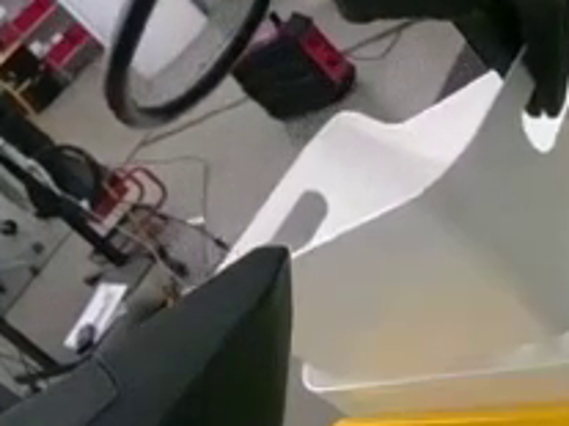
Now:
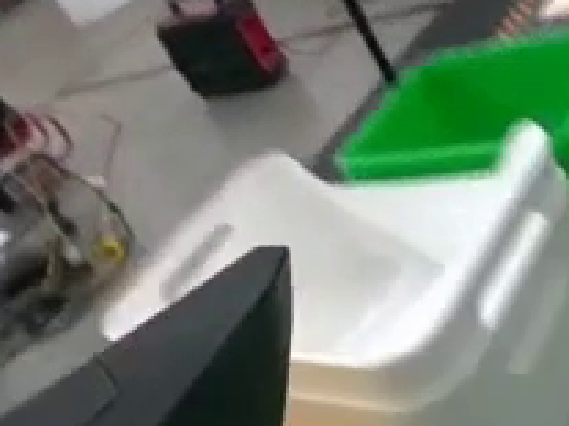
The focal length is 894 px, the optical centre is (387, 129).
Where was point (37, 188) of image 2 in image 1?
[143, 237]
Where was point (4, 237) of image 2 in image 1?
[121, 290]
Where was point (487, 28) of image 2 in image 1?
out of view
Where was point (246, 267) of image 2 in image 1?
on the gripper
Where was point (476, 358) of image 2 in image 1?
out of view
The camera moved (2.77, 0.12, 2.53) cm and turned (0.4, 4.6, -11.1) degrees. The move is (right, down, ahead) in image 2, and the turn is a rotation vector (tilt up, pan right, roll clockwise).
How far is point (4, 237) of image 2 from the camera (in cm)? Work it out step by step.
In image 1: (121, 290)
Lens distortion: small
With the camera's turn undone = (121, 290) rotated by (-0.4, -4.6, 11.1) degrees = (13, 238)
Shift in x = 13 - 4 = 9 px, too small to triangulate
Depth by eye ~ 331.9 cm
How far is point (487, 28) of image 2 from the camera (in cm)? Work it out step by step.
In image 1: out of view, so can't triangulate
Depth by eye ~ 297.6 cm
